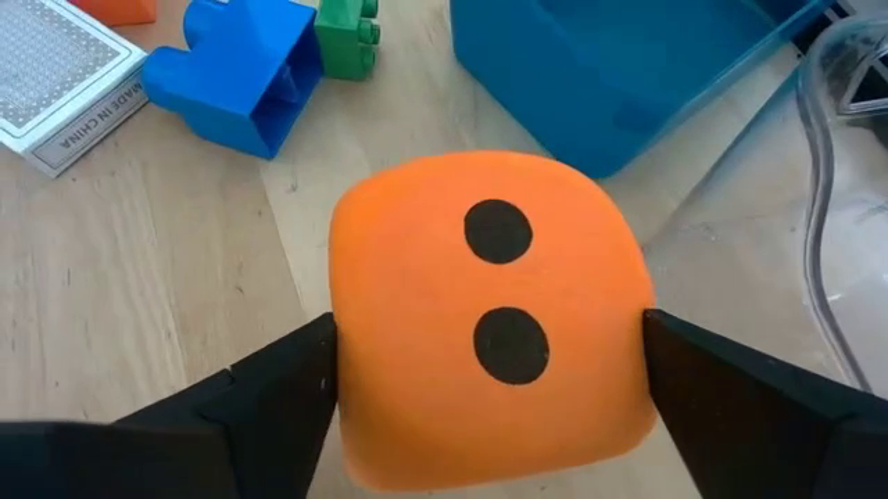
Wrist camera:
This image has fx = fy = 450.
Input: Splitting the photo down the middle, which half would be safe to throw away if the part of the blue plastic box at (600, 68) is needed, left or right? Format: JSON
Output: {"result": "left"}
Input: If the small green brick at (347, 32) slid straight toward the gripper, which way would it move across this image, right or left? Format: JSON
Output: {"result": "right"}
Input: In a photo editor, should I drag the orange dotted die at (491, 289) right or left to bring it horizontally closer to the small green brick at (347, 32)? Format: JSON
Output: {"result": "left"}
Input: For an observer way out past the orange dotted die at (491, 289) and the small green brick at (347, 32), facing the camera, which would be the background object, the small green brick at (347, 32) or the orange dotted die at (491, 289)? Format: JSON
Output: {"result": "the orange dotted die"}
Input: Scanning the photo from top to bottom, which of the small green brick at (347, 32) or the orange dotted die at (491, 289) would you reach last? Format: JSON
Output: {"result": "the orange dotted die"}
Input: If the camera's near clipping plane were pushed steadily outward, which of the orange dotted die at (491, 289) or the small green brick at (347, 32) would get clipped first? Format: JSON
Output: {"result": "the orange dotted die"}
